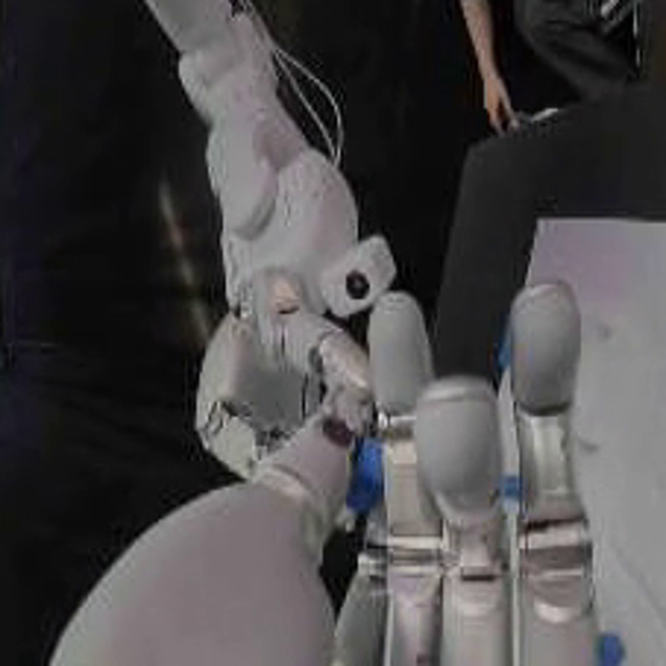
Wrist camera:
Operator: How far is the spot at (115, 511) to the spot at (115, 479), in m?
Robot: 0.103
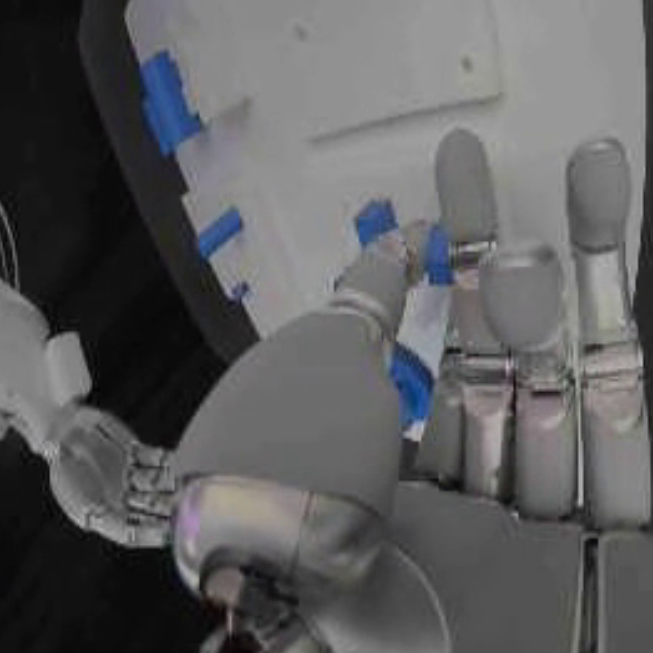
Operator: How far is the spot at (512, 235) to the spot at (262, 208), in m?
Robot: 0.185
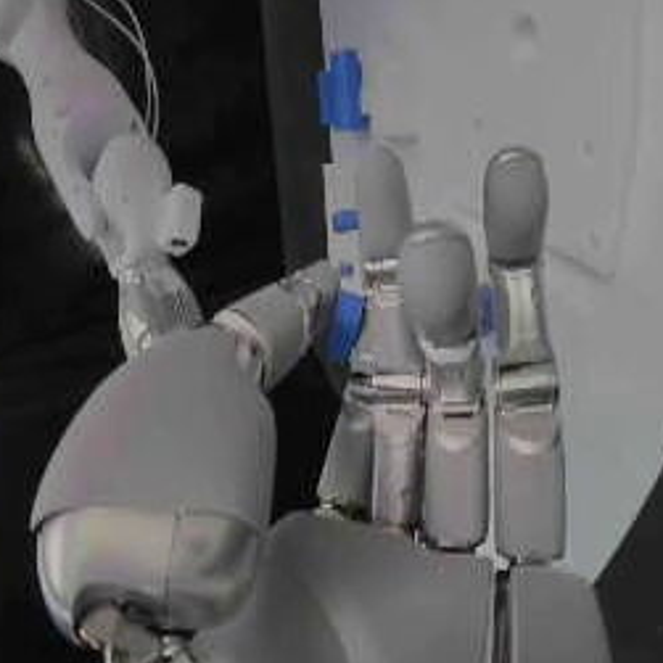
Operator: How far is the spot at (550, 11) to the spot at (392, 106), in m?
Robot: 0.150
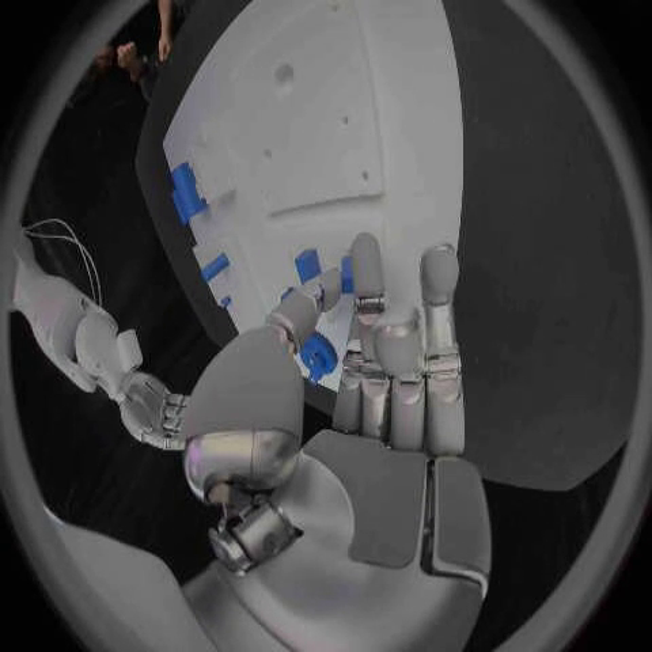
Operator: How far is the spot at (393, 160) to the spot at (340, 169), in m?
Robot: 0.035
